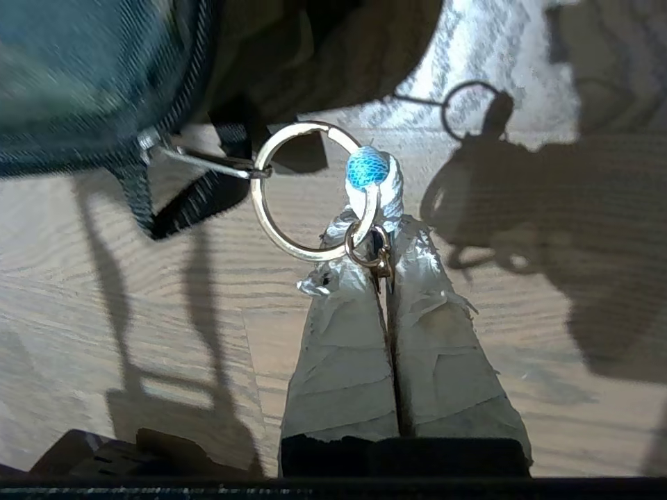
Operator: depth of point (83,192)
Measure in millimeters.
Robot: 331
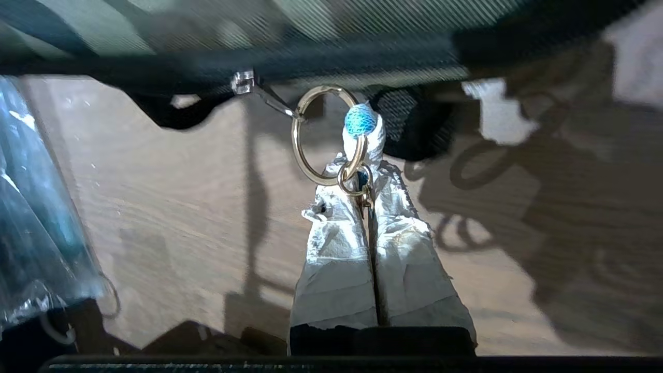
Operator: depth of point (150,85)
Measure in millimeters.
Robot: 150
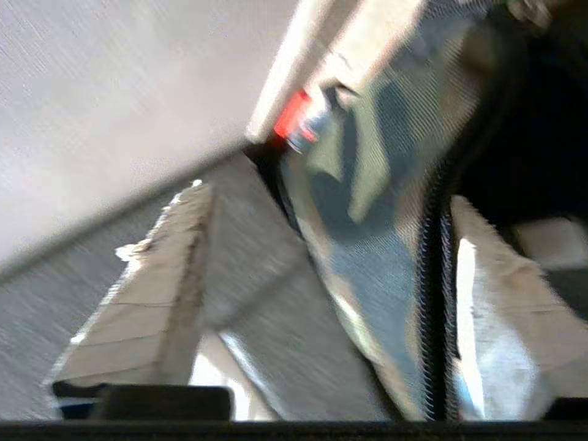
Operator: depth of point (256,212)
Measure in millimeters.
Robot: 726
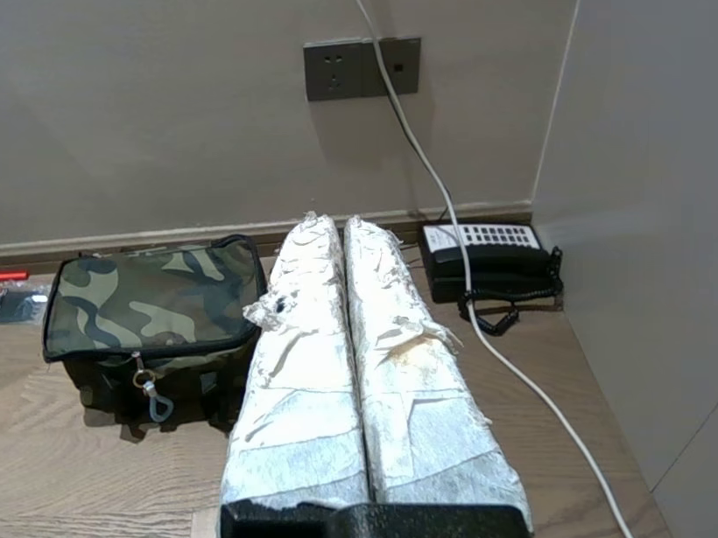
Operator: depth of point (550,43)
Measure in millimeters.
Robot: 878
